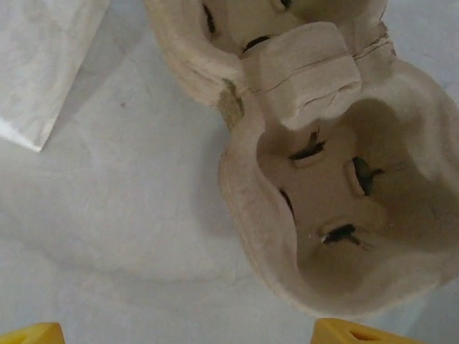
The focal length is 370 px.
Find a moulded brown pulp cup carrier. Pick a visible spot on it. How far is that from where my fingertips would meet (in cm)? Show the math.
Where the fingertips would meet: at (187, 341), depth ≈ 9.3 cm
Moulded brown pulp cup carrier: at (334, 212), depth ≈ 19.8 cm
Forward = object depth - fingertip depth = 19.8 - 9.3 = 10.5 cm
Right of the fingertips ≈ 8.1 cm
Down from the fingertips ≈ -3.0 cm
Total distance = √(forward² + right² + down²) = √(10.5² + 8.1² + (-3.0)²) = 13.6 cm
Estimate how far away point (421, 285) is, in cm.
15.6
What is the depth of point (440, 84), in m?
0.251
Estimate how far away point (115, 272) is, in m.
0.223
